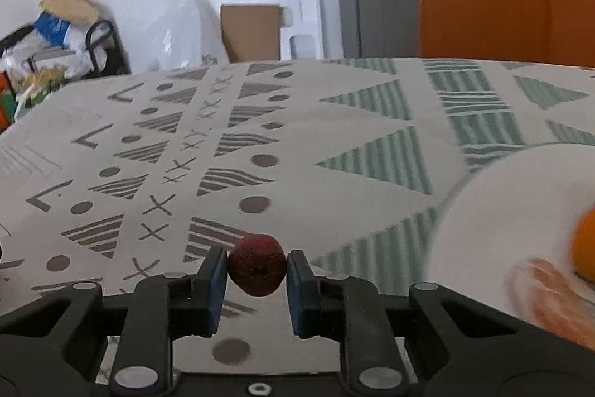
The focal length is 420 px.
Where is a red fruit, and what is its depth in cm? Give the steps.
Location: (258, 263)
Endpoints: (236, 245), (280, 282)
Size in the image = √((280 - 236)² + (282 - 245)²) = 57 px
Actual size ≈ 1.8 cm
Depth = focal length · actual size / size in the image = 420 · 1.8 / 57 = 13.3 cm
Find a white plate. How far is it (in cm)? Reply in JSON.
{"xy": [518, 211], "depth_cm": 18.9}
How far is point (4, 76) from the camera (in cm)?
188.9
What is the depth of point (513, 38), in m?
0.529
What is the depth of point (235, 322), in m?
0.196
